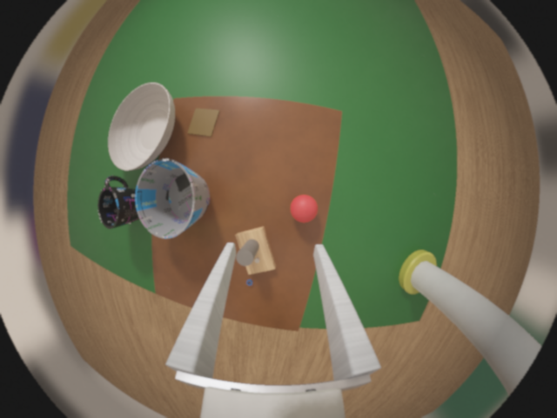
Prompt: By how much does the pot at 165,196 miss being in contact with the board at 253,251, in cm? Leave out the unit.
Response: 6.2

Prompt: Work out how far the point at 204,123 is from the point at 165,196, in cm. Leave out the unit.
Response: 14.5

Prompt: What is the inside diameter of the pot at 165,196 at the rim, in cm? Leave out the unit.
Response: 10.6

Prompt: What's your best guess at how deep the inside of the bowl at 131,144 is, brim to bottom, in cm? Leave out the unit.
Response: 5.6

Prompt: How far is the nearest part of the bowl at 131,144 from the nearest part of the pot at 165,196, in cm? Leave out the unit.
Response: 2.4

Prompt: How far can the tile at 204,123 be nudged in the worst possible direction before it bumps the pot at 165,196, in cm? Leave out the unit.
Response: 6.5

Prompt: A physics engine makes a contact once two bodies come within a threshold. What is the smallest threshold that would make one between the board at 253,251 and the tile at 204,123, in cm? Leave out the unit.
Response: 16.9

